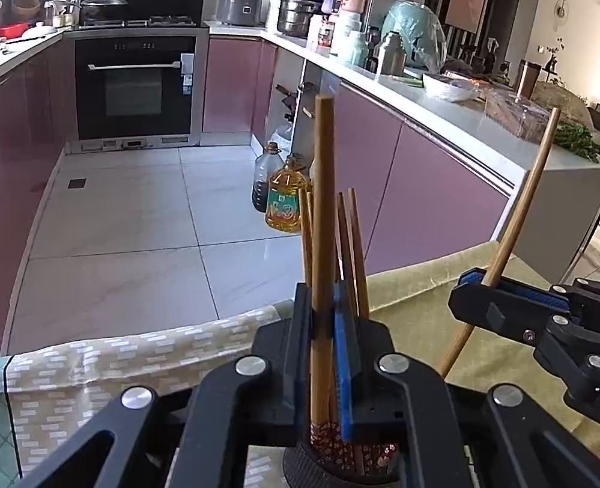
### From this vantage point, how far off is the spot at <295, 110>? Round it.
About 6 feet from the camera.

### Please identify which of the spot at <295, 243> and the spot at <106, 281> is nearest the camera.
The spot at <106, 281> is closer to the camera.

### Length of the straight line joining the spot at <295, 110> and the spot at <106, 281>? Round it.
That's roughly 4 feet.

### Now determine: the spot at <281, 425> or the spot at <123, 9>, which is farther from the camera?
the spot at <123, 9>

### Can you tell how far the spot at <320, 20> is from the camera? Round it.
It's about 5 feet away.

